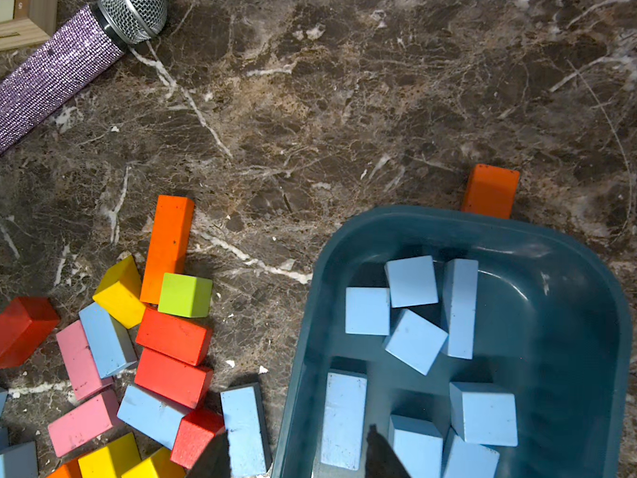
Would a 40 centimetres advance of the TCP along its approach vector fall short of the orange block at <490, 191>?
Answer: No
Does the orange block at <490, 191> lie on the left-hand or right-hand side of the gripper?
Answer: right
